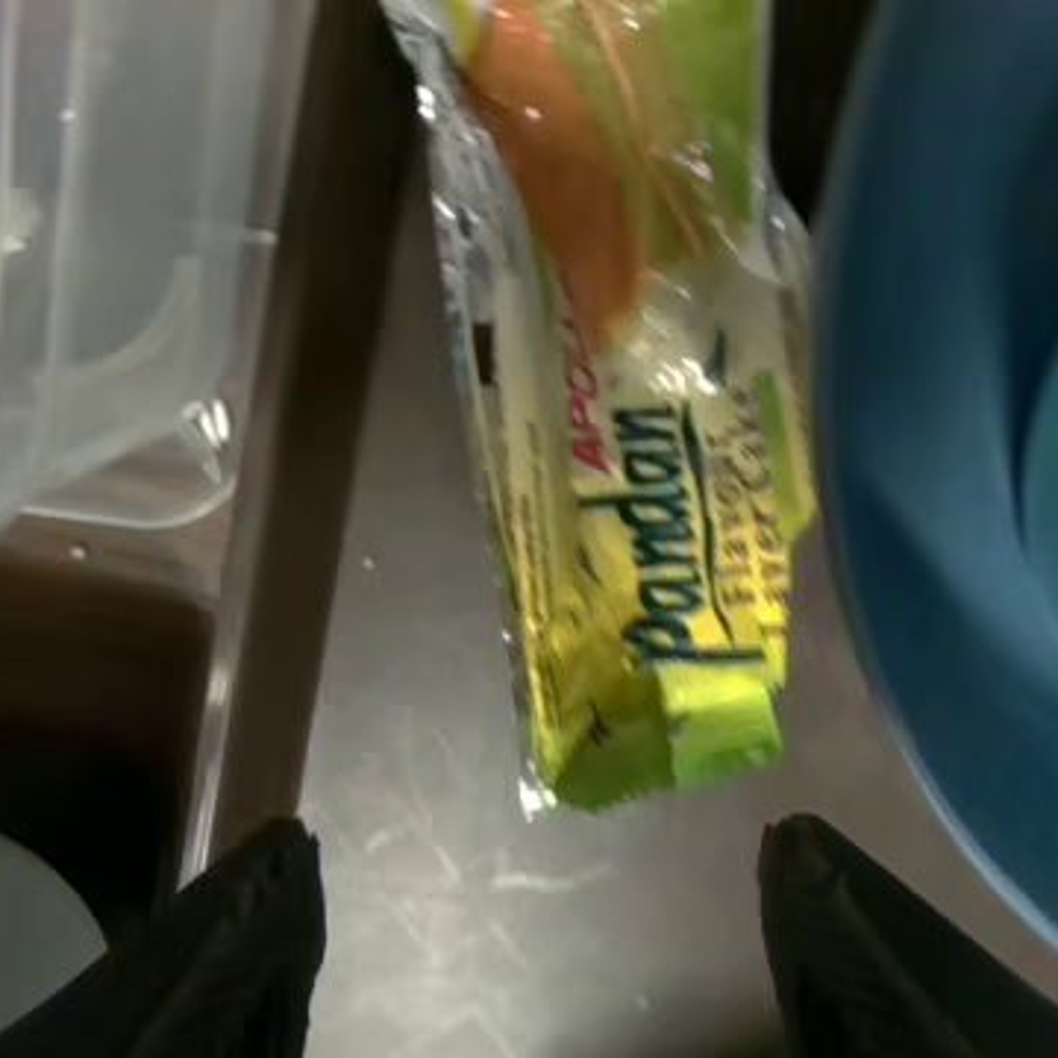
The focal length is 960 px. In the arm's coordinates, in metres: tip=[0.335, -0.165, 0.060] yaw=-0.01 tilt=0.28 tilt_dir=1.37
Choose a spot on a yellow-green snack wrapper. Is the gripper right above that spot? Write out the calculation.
Yellow-green snack wrapper: pixel (621, 230)
Going straight down, the gripper lands at: (511, 722)
Error right in the image ≈ 0.016 m
Error up in the image ≈ 0.068 m
Image right, in the arm's axes = (cos(yaw), sin(yaw)) = (cos(-0.01), sin(-0.01)) = (1.000, -0.010)
Image up, in the arm's axes = (-sin(yaw), cos(yaw)) = (0.010, 1.000)
Move = error right * image right + error up * image up = 0.016 * (1.000, -0.010) + 0.068 * (0.010, 1.000) = (0.017, 0.068) m
Target = tip + move = (0.335, -0.165) + (0.017, 0.068) = (0.352, -0.097) m
Length of the move = sqrt(0.017^2 + 0.068^2) = 0.070 m
Lined up (within 0.02 m)? 0.070 >= 0.02, so no
